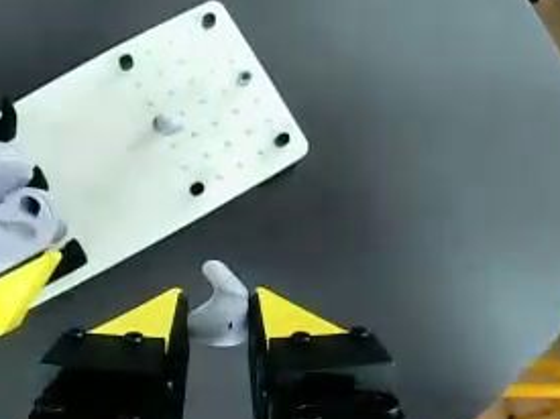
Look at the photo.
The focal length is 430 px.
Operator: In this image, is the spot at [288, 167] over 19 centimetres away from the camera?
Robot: Yep.
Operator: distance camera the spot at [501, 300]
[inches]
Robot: ~16.0 inches.
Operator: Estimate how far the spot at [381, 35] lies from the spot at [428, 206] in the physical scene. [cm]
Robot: ~16.9 centimetres.
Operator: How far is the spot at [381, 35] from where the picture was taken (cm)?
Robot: ~38.7 centimetres.
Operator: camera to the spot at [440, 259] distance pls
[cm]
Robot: ~38.9 centimetres.
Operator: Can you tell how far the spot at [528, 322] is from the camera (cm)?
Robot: ~41.4 centimetres.
